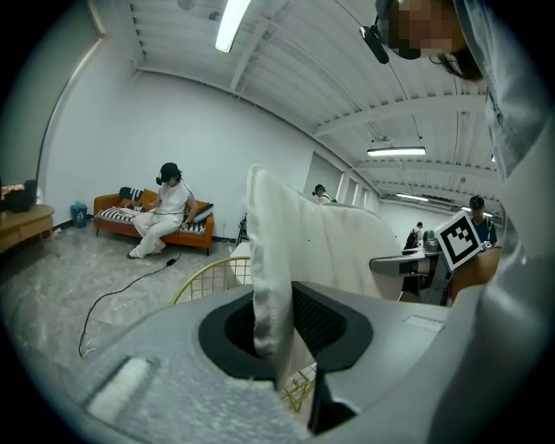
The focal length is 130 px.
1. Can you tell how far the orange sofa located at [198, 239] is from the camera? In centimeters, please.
About 151.2 cm.
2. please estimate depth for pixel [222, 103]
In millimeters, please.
About 1729 mm.
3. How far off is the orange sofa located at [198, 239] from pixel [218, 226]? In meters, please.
About 0.759 m.
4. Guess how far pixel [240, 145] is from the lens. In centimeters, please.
About 209.6 cm.
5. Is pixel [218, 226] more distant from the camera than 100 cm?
Yes.
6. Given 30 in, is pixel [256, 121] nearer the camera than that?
No.
